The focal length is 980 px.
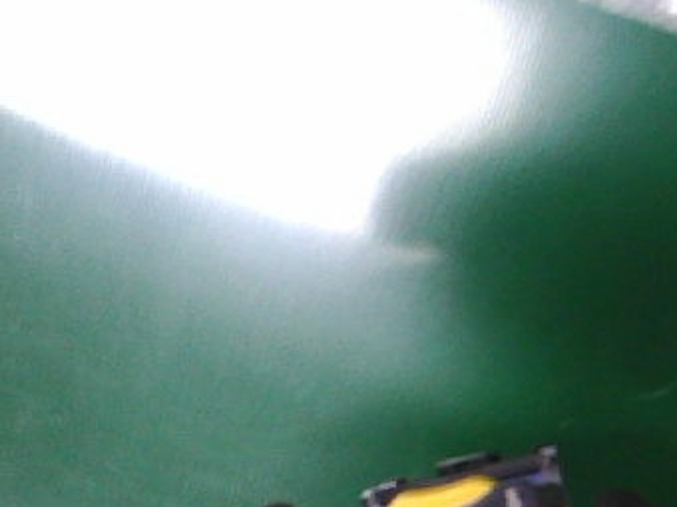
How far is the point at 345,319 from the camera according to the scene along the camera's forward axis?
0.19 meters

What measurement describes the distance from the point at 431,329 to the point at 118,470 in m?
0.07

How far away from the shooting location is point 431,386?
0.619 ft

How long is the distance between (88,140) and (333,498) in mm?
84

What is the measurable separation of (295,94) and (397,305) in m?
0.04

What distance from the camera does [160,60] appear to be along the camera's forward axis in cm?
19.3

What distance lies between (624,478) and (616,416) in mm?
12

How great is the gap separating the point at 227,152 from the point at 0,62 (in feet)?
0.15

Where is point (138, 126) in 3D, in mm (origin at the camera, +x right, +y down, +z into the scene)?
(-38, -24, 194)

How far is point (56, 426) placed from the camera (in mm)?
199

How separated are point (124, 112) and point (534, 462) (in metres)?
0.11

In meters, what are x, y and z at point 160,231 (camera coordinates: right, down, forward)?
(-0.034, -0.004, 0.195)

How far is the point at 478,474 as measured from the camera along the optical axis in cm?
12.3

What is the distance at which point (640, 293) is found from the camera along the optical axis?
18.2 cm

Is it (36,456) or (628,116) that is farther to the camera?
(36,456)

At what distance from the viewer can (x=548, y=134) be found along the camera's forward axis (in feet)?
0.60

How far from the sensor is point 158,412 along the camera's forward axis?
0.644 feet

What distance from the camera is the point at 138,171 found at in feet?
0.64

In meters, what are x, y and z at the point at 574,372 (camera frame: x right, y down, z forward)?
(0.045, 0.023, 0.184)
